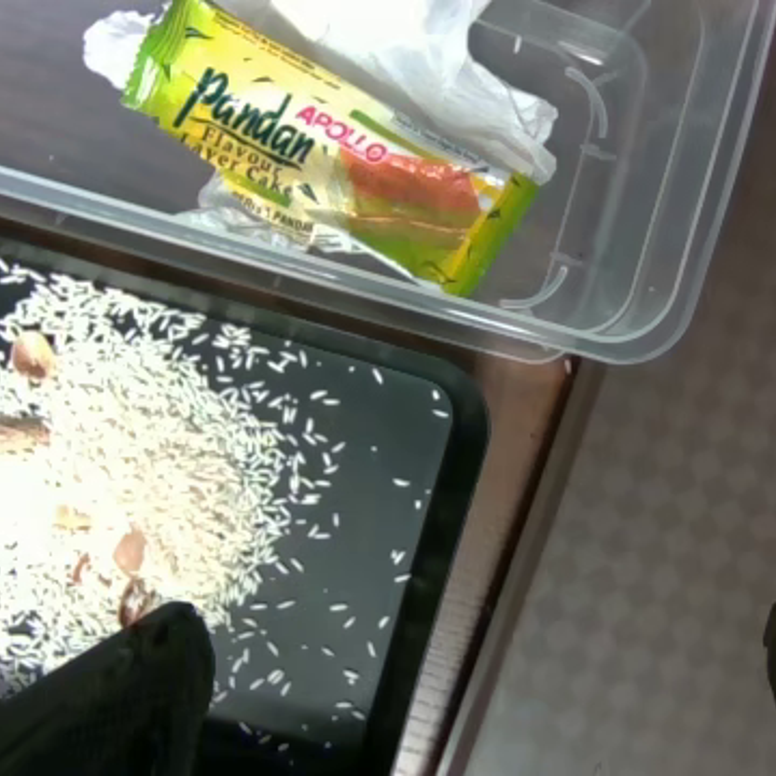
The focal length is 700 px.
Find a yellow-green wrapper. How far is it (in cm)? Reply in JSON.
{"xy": [322, 158], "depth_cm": 24.6}
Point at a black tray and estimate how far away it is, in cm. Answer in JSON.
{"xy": [414, 442], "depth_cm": 28.9}
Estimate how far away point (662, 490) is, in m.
0.303
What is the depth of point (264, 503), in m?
0.282
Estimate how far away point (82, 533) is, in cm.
27.3
